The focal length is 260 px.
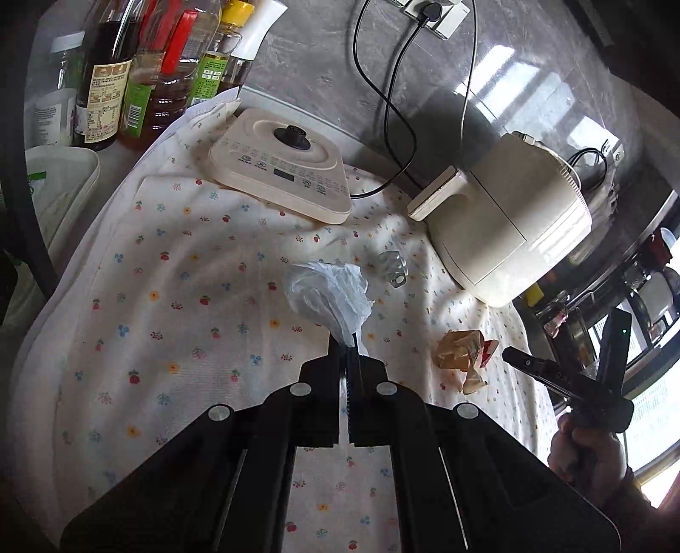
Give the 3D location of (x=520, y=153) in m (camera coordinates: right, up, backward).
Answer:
(0.263, 0.173, -0.284)

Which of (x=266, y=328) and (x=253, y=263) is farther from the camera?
(x=253, y=263)

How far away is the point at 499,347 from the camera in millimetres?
352

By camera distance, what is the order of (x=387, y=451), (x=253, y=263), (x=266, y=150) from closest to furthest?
(x=387, y=451), (x=253, y=263), (x=266, y=150)

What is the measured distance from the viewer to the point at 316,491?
0.117m

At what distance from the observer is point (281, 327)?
18.1 cm

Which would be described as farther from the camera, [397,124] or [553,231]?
[397,124]

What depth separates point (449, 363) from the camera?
0.780 ft

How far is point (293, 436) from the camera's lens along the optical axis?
0.062 metres

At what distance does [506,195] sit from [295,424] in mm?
375

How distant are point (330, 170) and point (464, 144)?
0.311 meters

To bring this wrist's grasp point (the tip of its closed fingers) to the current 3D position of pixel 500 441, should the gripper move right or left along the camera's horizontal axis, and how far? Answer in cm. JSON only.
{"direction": "right", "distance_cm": 4.5}

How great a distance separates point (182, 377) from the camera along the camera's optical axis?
0.122 meters

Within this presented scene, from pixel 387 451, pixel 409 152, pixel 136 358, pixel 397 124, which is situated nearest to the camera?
pixel 136 358

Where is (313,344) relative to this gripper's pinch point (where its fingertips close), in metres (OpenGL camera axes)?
(-0.019, -0.018, -0.057)

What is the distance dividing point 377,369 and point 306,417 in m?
0.034

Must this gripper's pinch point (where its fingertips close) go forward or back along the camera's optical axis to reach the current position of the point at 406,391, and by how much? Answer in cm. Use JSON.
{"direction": "back", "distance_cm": 5.4}

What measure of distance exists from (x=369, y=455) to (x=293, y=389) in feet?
0.399

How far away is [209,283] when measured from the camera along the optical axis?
6.65 inches

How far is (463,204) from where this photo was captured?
0.365 m

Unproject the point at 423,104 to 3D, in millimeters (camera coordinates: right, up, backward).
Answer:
(148, 298, -377)

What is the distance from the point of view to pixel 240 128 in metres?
0.277

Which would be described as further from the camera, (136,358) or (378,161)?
(378,161)

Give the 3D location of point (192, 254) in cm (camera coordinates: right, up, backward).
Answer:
(-10.9, 1.4, -17.2)

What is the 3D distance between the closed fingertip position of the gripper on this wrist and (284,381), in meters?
0.057

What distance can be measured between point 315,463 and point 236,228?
19.2 cm

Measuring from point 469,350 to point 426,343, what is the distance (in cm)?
4.9
